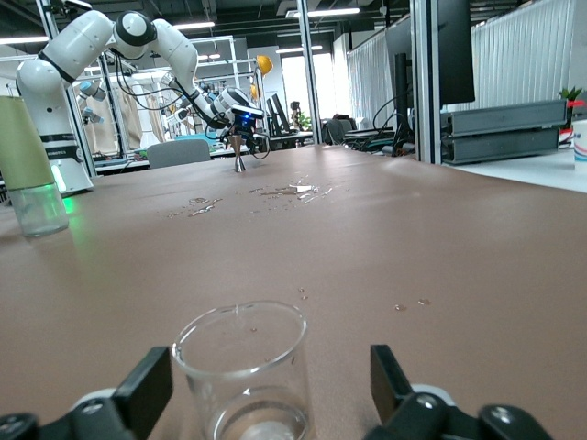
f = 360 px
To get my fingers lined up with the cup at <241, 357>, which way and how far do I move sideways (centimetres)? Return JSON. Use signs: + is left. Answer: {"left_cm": 2.0}
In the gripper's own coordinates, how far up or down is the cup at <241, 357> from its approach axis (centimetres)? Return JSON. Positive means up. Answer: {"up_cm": -2.3}
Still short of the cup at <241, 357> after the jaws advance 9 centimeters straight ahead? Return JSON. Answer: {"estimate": false}
